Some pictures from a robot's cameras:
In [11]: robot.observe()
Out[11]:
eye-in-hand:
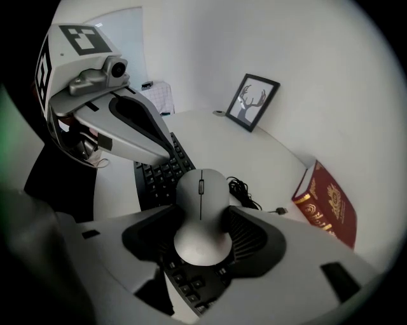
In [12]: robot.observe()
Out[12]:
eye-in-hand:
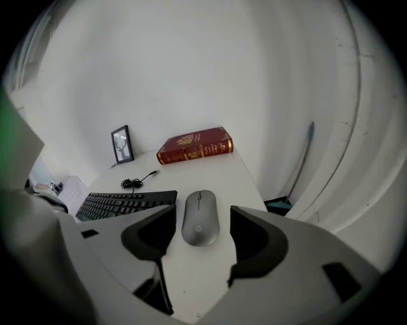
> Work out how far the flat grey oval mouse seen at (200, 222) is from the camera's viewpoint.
13.3 cm
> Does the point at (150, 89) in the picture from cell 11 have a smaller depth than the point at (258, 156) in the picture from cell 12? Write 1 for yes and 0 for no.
0
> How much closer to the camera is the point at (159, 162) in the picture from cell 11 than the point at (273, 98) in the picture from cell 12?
24.7 cm
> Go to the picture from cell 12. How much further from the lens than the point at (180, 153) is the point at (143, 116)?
9.2 cm
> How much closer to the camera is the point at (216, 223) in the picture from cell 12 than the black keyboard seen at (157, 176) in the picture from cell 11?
5.0 cm
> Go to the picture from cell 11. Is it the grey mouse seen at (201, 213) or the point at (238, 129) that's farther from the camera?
The point at (238, 129)
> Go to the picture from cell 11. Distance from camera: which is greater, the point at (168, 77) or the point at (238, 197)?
The point at (168, 77)
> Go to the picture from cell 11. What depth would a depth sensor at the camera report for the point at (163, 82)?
136.1 cm
